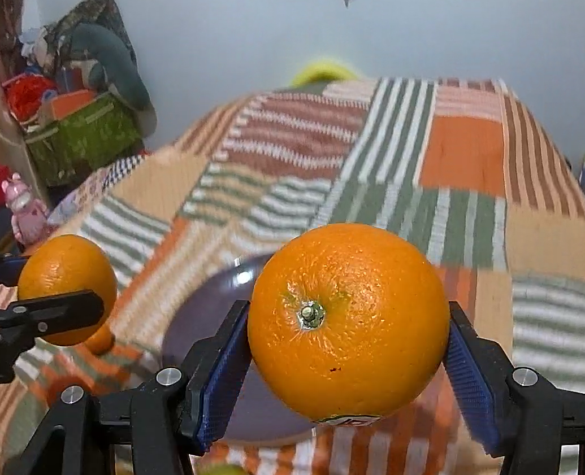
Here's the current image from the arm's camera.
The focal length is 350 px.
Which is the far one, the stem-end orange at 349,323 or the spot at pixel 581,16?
That would be the spot at pixel 581,16.
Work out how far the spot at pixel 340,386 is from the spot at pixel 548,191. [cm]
The distance is about 45.0 cm.
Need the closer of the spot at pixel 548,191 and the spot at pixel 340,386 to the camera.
The spot at pixel 340,386 is nearer the lens.
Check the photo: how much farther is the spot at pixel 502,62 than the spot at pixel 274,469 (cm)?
Roughly 77.6 cm farther from the camera.
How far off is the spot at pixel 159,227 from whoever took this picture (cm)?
Depth: 46.0 cm.
